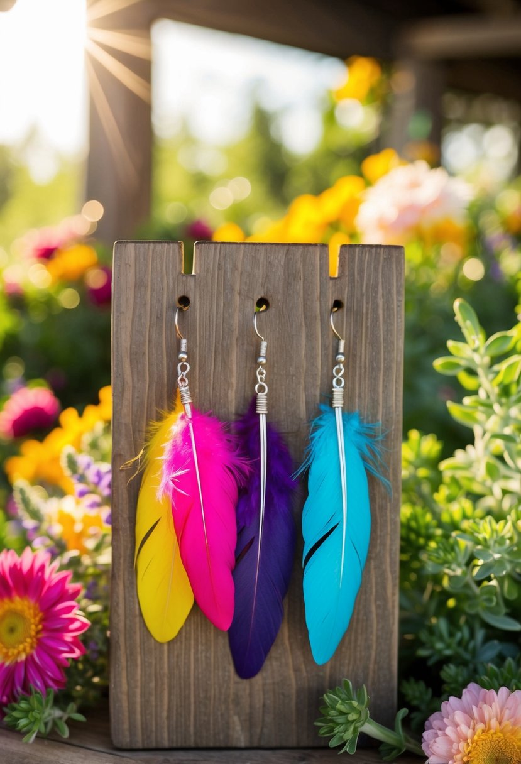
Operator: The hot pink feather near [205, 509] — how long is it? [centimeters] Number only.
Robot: 5.5
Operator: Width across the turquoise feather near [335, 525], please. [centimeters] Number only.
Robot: 1.7
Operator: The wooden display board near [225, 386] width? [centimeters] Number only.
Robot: 7.4
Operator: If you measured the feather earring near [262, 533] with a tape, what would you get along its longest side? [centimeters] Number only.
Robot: 9.3
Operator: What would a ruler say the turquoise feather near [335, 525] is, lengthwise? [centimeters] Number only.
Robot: 6.4
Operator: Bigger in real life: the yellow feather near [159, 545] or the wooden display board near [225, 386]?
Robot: wooden display board
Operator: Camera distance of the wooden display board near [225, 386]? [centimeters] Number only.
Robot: 28.4
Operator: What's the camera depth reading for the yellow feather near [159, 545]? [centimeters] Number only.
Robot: 27.7
